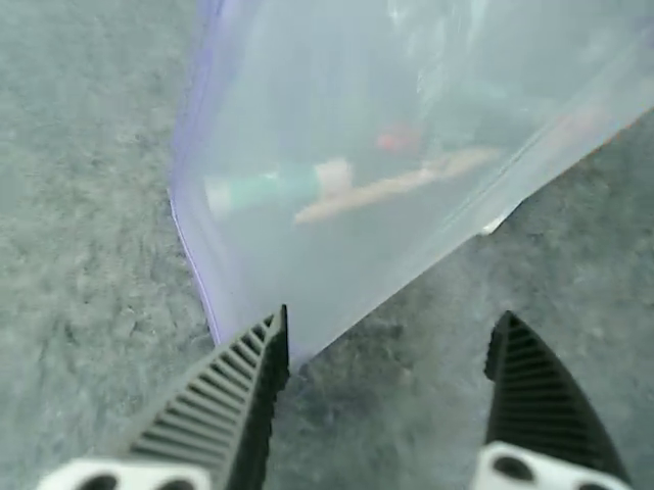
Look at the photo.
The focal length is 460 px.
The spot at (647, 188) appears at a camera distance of 30.0 cm.
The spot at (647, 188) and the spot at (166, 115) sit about 31.2 cm from each other.
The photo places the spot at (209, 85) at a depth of 30.2 cm.
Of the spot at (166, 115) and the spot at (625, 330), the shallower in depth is the spot at (625, 330).
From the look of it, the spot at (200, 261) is 23.1 cm from the camera.
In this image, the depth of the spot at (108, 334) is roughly 22.4 cm.
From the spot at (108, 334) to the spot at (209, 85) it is 17.0 cm.
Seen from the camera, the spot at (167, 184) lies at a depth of 26.8 cm.
